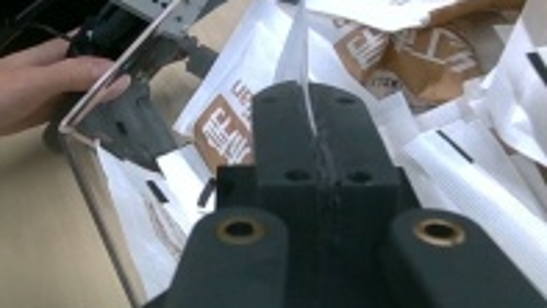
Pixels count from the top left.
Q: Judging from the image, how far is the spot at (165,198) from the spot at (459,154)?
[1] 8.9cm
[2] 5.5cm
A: 1
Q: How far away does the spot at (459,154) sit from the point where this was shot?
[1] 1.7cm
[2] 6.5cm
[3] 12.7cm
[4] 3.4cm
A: 3
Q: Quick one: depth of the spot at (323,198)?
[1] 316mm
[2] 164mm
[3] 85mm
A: 3
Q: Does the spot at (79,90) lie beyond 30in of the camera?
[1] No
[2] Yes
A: 1
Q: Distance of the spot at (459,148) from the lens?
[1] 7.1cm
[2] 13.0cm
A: 2
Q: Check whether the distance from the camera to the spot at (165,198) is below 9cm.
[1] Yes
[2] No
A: 2
